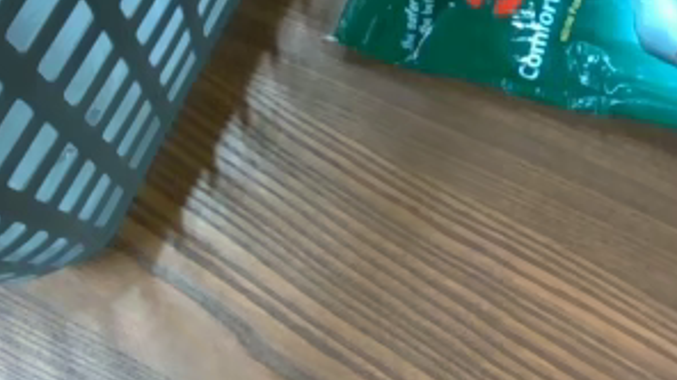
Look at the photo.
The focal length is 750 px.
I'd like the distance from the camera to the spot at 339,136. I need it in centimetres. About 39.6 centimetres.
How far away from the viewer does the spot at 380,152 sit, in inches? About 15.4 inches.
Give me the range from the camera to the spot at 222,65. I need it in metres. About 0.410 metres.
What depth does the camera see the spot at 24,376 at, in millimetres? About 374 millimetres.
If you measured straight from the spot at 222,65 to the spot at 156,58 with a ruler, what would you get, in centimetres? About 10.4 centimetres.
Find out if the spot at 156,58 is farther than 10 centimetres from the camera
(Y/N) Y.
